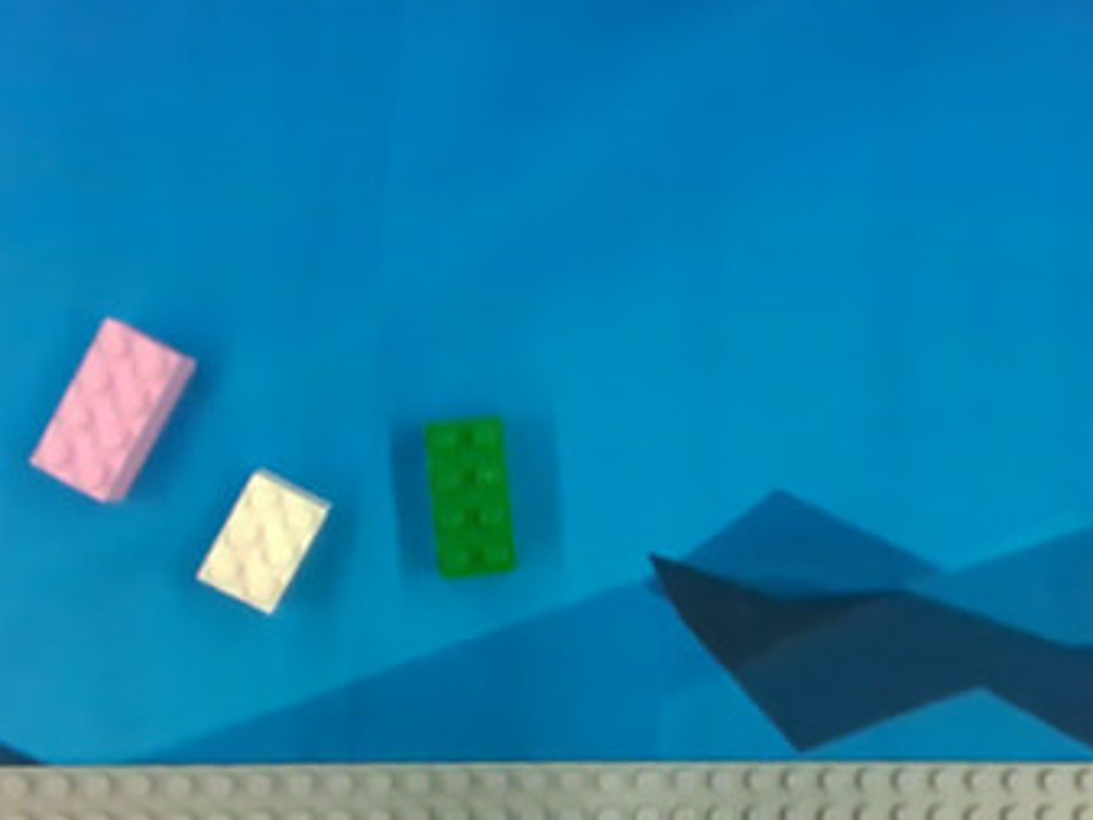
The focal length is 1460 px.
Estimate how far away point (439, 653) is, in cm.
30.5
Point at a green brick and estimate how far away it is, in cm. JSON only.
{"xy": [468, 442], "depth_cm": 29.2}
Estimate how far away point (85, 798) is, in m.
0.30
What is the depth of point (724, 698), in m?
0.31
